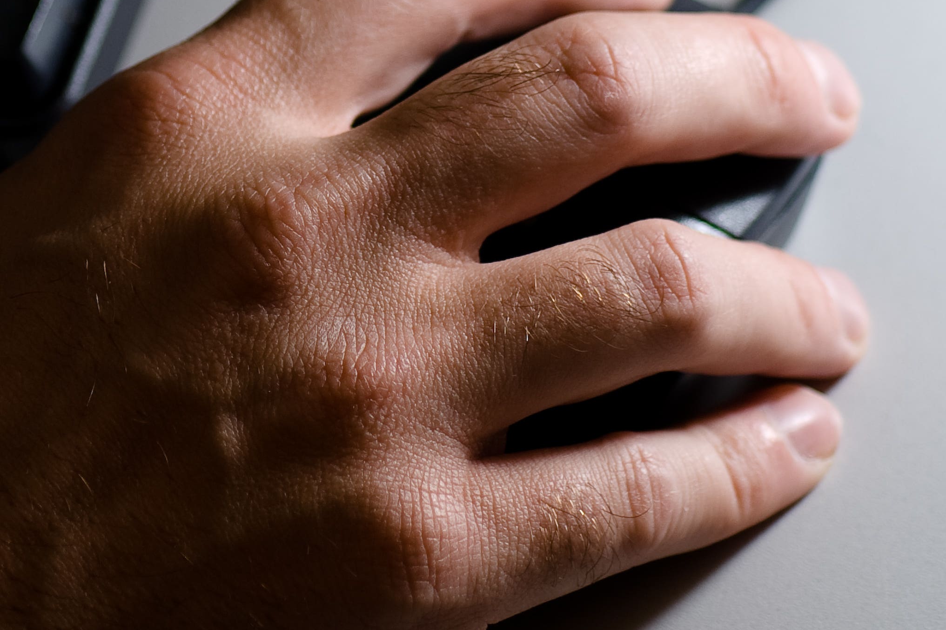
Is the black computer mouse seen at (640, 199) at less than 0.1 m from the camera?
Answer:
no
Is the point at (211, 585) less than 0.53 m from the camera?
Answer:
yes
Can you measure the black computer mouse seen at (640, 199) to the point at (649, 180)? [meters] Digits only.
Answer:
0.004
